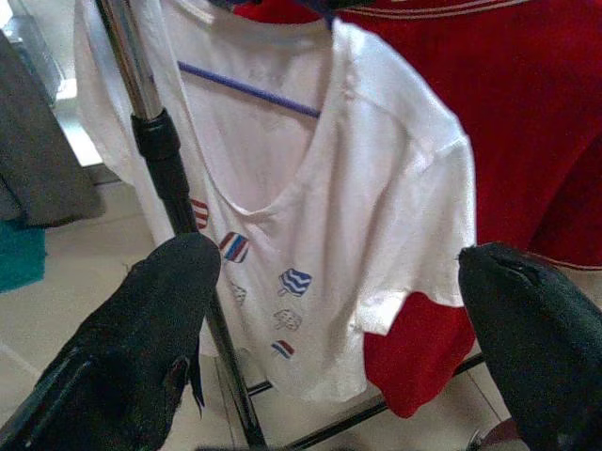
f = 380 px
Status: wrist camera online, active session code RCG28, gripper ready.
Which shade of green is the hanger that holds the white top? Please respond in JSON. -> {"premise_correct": false, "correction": "The hanger is not green; it is blue-purple."}
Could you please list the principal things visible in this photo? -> The photo shows a white short-sleeved top with small printed motifs, a hanger, a red garment, a metal and black rack, two black gripper fingers, a grey fabric-like item, a teal item and a tiled floor.
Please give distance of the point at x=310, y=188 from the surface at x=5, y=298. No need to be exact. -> approximately 997 mm
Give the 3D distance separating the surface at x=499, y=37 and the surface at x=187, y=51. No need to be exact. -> approximately 251 mm
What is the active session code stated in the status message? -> The active session code is RCG28.
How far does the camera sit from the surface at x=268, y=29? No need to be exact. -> approximately 299 mm
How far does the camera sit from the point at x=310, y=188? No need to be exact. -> approximately 360 mm
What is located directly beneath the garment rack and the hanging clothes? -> A light-coloured tiled floor lies beneath the rack and the clothes.
